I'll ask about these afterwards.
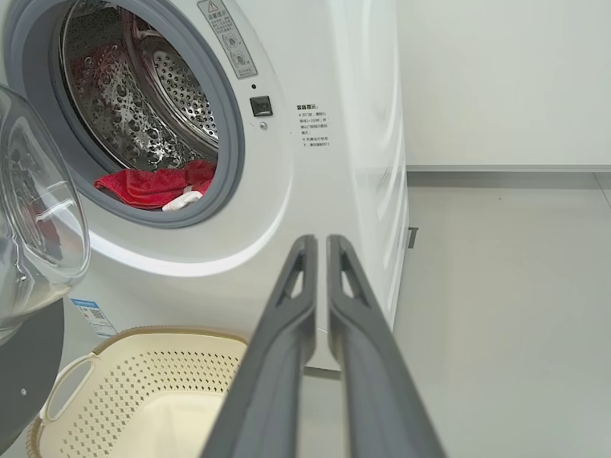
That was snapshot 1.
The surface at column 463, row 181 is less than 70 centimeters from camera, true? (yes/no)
no
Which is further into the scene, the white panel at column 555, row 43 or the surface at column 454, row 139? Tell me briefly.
The farther one is the surface at column 454, row 139.
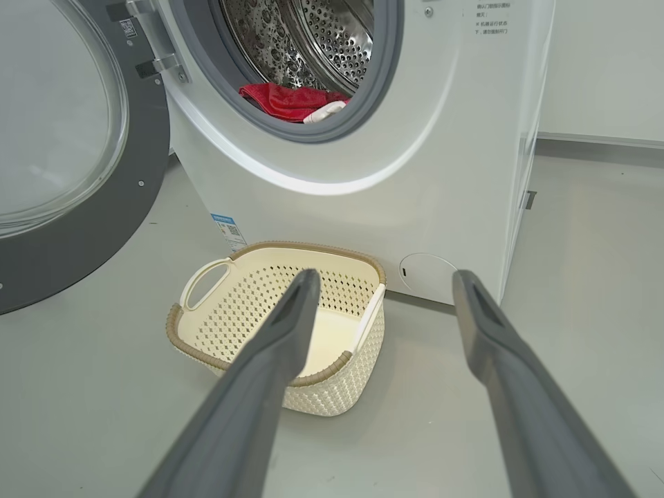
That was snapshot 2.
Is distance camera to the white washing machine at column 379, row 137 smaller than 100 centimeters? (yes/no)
yes
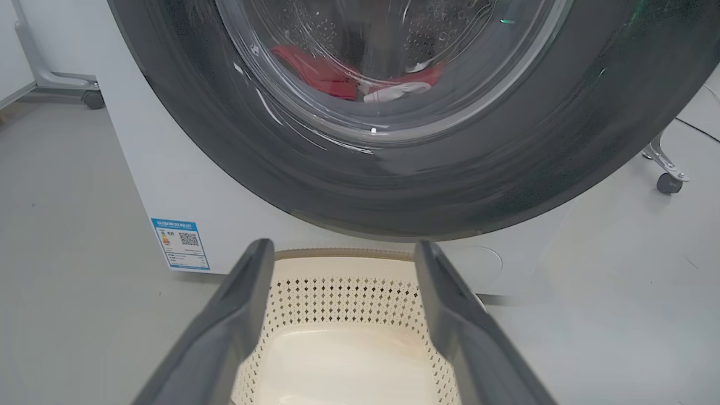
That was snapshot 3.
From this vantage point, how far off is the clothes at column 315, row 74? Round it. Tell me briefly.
40 centimeters.
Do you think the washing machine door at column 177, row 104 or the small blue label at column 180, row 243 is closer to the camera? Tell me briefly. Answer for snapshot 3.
The closer one is the washing machine door.
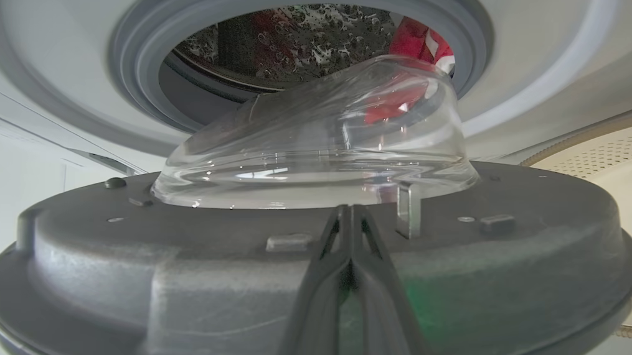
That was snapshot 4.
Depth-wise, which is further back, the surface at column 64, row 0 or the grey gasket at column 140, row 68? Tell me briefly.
I'd go with the grey gasket at column 140, row 68.
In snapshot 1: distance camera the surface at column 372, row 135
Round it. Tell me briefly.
Its depth is about 48 centimeters.
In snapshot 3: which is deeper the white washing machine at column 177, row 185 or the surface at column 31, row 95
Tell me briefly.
It's the surface at column 31, row 95.
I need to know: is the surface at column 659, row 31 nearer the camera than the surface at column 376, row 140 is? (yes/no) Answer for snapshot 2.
no
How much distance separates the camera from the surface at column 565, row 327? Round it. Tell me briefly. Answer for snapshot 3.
I'd estimate 58 centimeters.
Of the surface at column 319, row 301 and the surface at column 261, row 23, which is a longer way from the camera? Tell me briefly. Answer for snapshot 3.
The surface at column 319, row 301 is further.
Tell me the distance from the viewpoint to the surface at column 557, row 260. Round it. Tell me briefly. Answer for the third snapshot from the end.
Maybe 61 centimeters.
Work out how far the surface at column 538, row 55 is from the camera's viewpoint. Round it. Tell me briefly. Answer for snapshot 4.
20 centimeters or so.
